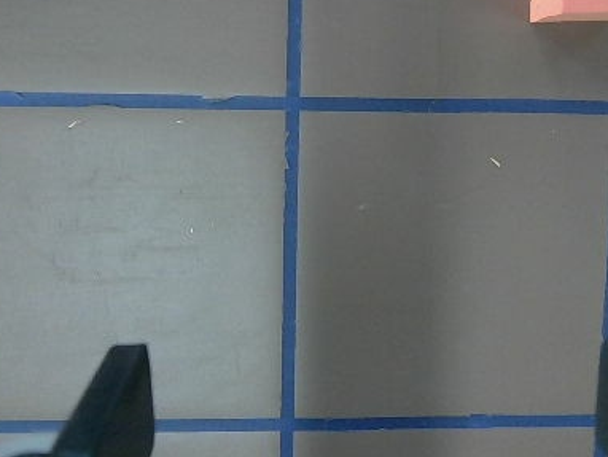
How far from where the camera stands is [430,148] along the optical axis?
529mm

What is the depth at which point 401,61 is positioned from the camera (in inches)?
20.37

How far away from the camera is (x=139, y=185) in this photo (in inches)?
20.76

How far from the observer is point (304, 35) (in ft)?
1.68

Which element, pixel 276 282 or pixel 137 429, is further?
pixel 276 282

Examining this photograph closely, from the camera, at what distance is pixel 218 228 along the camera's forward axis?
535 millimetres

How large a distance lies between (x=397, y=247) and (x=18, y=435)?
1.011ft

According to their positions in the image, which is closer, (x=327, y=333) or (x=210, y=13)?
(x=210, y=13)

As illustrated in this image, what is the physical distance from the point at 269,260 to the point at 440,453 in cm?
19.6

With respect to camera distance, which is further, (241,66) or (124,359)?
(241,66)

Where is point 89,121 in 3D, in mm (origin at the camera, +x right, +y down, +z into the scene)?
(-149, -74, 518)

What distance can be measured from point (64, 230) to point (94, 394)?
0.43 meters

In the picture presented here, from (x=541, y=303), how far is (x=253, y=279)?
214 mm

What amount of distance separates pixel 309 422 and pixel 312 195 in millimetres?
171

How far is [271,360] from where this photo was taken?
55.4cm

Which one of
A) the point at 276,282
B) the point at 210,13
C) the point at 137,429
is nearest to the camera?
the point at 137,429

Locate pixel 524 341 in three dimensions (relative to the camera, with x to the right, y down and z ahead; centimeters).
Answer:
(16.4, 8.4, 55.8)

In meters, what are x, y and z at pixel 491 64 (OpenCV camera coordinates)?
(0.133, -0.117, 0.520)

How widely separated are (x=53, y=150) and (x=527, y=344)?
37.2cm

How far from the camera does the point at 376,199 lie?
21.06 inches

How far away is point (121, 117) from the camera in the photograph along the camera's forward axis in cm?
51.8

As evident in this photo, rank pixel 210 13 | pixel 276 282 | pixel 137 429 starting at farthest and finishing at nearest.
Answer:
pixel 276 282
pixel 210 13
pixel 137 429

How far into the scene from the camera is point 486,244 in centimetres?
54.4
